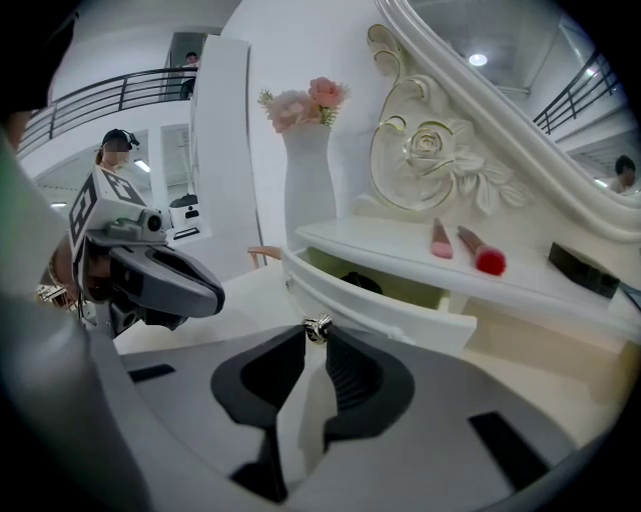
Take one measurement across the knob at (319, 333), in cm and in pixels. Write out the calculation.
Physical size ≈ 1.8 cm
Opposite edges: (316, 319), (322, 343)
Size in the image = √((322 - 316)² + (343 - 319)²) = 25 px
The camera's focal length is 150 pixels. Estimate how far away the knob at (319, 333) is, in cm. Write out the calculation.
Distance from the camera = focal length × physical size / size in the image = 150 × 1.8 / 25 = 10.8 cm
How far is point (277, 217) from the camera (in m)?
0.63
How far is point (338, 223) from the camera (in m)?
0.21
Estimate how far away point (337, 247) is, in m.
0.13
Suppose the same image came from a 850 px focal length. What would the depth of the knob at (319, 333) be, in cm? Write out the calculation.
Distance from the camera = focal length × physical size / size in the image = 850 × 1.8 / 25 = 61.2 cm
